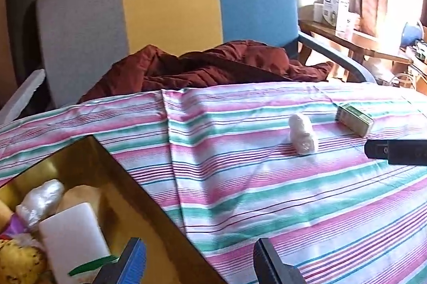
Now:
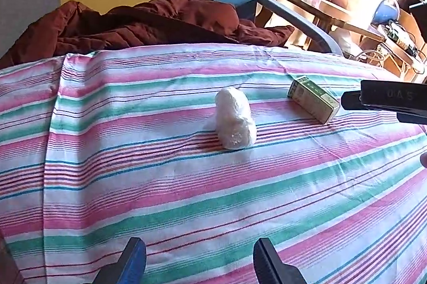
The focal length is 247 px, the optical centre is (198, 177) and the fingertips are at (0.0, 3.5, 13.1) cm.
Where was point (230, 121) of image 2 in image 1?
[301, 134]
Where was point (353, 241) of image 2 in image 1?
[391, 211]
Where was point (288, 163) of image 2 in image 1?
[341, 163]
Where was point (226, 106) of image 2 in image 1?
[297, 125]
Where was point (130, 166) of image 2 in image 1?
[239, 164]
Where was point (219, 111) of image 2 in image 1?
[292, 129]
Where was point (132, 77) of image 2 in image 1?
[223, 108]
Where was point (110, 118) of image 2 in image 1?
[216, 135]
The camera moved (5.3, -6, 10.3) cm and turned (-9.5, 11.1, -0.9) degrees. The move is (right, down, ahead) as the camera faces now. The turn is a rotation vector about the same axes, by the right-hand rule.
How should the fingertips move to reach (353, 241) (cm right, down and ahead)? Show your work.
Same point in image 1: (391, 211)
Lens distortion: large, but it mostly cancels out here
Without the rotation = (391, 211) rotated by (9.5, -11.1, 0.9) degrees = (322, 170)
Shift in y = 170 - 241 = -71 px
Pixels from centre = 170 - 177 = -7 px
Depth = (focal length * move down - pixels from centre * move ahead) / shift = (247 * (-6) - (-7) * 10.3) / (-71) = (-1482 - (-72.1)) / (-71) = -1409.9 / (-71) = 19.9 cm
Right of the camera ≈ 15.0 cm
Down from the camera ≈ 6.2 cm
Offset = (right, down, depth) - fingertips = (15.0, 6.2, 19.9) - (0.0, 3.5, 13.1) = (15.0, 2.7, 6.8) cm
Between the fingers? no
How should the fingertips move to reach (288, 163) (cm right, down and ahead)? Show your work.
Same point in image 1: (341, 163)
Lens distortion: large, but it mostly cancels out here
Without the rotation = (341, 163) rotated by (9.5, -11.1, 0.9) degrees = (286, 126)
Shift in y = 126 - 163 = -37 px
Pixels from centre = 126 - 177 = -51 px
Depth = (focal length * move down - pixels from centre * move ahead) / shift = (247 * (-6) - (-51) * 10.3) / (-37) = (-1482 - (-525.3)) / (-37) = -956.7 / (-37) = 25.9 cm
Right of the camera ≈ 9.8 cm
Down from the camera ≈ -1.5 cm
Offset = (right, down, depth) - fingertips = (9.8, -1.5, 25.9) - (0.0, 3.5, 13.1) = (9.8, -5.0, 12.8) cm
Between the fingers? no
